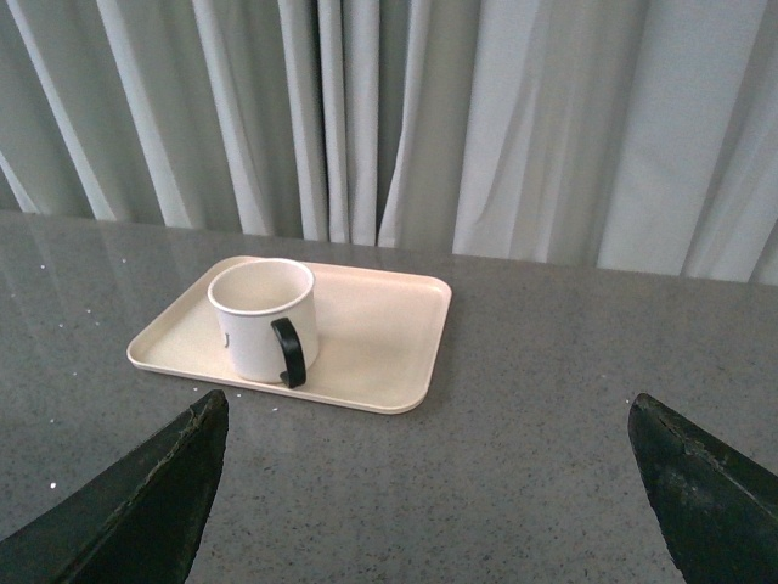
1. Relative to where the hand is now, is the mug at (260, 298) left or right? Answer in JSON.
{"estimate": "left"}
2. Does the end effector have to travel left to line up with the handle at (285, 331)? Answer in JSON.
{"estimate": true}
